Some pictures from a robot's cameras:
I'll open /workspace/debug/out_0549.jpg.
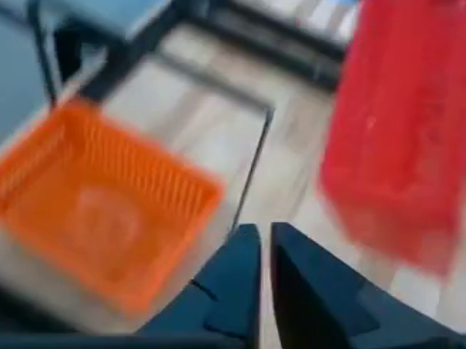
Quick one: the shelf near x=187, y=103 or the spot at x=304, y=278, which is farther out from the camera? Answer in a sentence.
For the spot at x=304, y=278 versus the shelf near x=187, y=103, the deeper object is the shelf near x=187, y=103.

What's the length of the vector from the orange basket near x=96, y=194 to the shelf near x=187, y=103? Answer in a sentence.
distance from the orange basket near x=96, y=194 to the shelf near x=187, y=103 is roughly 7.0 inches

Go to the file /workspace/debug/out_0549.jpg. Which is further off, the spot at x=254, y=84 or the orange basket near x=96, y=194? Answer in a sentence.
Of the spot at x=254, y=84 and the orange basket near x=96, y=194, the more distant from the viewpoint is the spot at x=254, y=84.

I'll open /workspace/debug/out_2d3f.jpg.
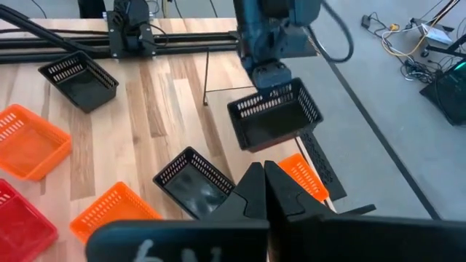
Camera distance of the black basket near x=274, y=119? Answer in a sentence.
The scene depth at the black basket near x=274, y=119 is 18.6 inches.

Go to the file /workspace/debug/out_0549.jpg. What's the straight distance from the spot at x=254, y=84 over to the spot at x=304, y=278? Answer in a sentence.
Measured in 3D, the distance from the spot at x=254, y=84 to the spot at x=304, y=278 is 19.5 inches.

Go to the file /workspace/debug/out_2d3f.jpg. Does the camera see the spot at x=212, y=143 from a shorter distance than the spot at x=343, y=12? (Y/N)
Y

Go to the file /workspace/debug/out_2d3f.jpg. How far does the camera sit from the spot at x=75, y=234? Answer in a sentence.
The estimated depth of the spot at x=75, y=234 from the camera is 16.6 inches.

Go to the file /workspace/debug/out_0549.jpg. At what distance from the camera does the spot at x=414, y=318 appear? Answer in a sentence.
The camera is separated from the spot at x=414, y=318 by 2.5 inches.

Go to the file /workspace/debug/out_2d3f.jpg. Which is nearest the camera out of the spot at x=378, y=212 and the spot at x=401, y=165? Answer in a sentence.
For the spot at x=378, y=212 versus the spot at x=401, y=165, closer to the camera is the spot at x=378, y=212.

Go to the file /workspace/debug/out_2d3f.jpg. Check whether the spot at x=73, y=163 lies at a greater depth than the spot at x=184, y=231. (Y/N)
Y

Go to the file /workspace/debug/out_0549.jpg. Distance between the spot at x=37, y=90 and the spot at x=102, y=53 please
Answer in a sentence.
From the spot at x=37, y=90 to the spot at x=102, y=53 it is 46.4 inches.

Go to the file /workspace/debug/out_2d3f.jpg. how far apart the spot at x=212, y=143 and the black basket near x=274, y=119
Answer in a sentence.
Taking depth into account, the spot at x=212, y=143 and the black basket near x=274, y=119 are 8.4 inches apart.

